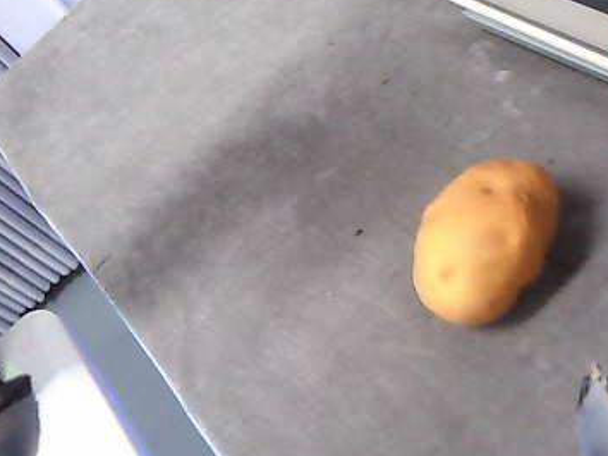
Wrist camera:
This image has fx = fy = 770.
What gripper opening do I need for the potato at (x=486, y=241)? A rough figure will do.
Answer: 7 centimeters
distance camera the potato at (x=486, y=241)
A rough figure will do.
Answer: 38 centimeters
